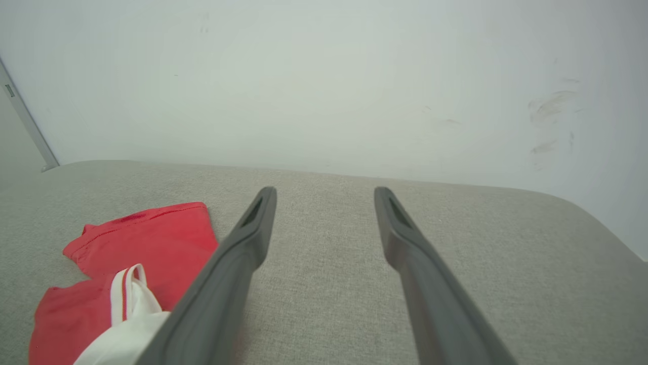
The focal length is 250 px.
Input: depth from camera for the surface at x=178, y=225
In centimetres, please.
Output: 30.5 cm.
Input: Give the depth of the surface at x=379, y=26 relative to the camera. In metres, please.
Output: 0.481 m.
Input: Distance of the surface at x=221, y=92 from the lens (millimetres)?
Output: 602 mm.
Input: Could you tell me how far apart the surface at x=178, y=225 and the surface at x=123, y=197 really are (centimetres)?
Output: 18.1 cm.
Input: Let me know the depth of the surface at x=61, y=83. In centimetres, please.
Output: 67.3 cm.
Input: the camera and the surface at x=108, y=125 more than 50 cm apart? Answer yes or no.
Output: Yes.
